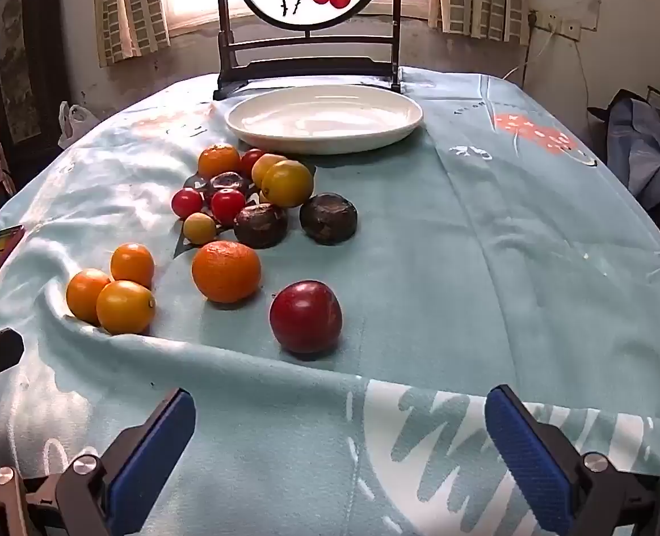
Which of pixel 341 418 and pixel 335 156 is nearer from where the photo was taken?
pixel 341 418

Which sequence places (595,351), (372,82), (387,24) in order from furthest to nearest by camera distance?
(387,24)
(372,82)
(595,351)

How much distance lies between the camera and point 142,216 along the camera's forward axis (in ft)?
1.026

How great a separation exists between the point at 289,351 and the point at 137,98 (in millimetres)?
1624

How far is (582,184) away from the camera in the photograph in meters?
0.325

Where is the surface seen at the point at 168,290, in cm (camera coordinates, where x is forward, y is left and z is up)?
(23.5, 11.8, -1.5)

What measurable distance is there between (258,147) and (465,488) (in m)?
0.365

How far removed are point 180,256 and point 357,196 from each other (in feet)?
0.530

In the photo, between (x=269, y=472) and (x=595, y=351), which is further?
(x=595, y=351)

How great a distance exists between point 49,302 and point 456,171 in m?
0.395

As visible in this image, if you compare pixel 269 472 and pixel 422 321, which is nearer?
pixel 269 472

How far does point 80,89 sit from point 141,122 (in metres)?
1.345

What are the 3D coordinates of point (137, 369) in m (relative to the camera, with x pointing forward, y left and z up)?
(0.170, 0.110, -0.056)

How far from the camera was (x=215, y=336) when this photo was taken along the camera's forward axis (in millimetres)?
203

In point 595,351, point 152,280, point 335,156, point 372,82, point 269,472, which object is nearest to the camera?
point 269,472

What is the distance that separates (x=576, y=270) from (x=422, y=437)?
0.188 metres

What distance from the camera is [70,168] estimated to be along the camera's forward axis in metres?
0.434

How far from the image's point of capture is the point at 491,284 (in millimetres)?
219

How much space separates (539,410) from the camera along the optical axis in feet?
0.457

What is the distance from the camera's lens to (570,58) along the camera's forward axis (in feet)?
2.997

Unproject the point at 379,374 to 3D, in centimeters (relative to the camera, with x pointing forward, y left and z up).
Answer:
(17.7, -2.6, -5.6)

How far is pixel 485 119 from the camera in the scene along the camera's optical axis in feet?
1.493

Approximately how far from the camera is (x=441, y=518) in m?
0.109
